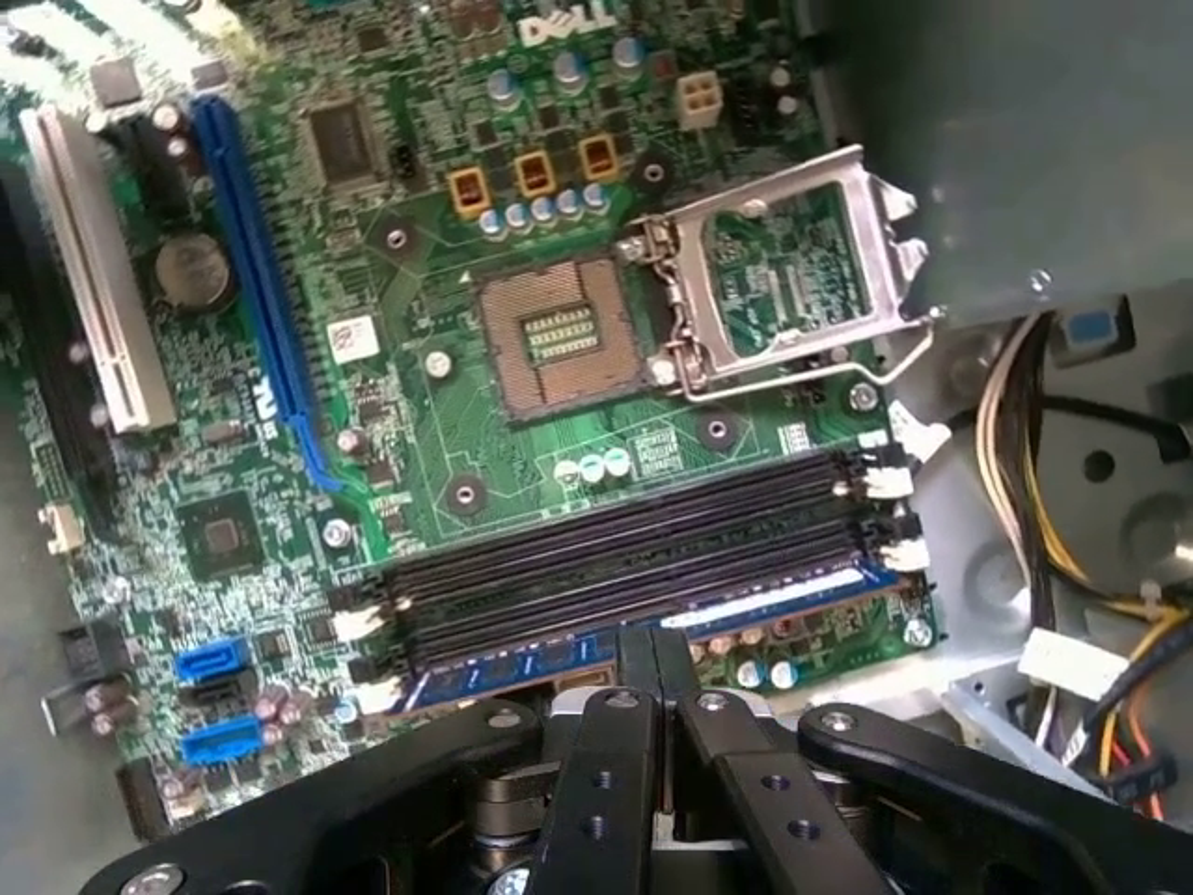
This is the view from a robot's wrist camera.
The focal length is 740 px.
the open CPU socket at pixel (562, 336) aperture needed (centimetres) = 4
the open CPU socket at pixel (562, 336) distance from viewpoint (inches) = 8
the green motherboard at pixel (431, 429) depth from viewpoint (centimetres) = 21
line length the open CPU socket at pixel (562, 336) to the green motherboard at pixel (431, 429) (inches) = 2
